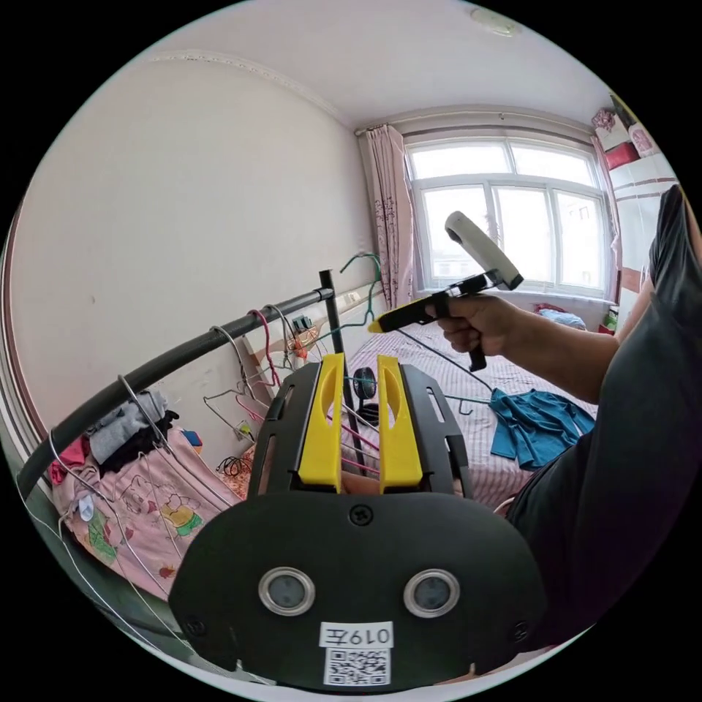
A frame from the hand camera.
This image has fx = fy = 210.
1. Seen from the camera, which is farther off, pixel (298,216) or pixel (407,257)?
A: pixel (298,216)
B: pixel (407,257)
B: pixel (407,257)
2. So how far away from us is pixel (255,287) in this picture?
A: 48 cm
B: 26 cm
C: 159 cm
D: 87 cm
C: 159 cm
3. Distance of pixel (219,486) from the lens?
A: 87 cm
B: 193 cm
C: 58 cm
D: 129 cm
A: 87 cm
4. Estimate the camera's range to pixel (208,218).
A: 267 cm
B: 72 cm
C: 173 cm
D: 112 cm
D: 112 cm
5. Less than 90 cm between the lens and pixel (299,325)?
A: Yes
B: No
B: No
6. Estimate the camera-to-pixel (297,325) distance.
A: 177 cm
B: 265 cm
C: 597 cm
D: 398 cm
A: 177 cm
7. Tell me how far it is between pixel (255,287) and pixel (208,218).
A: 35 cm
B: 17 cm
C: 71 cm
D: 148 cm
C: 71 cm
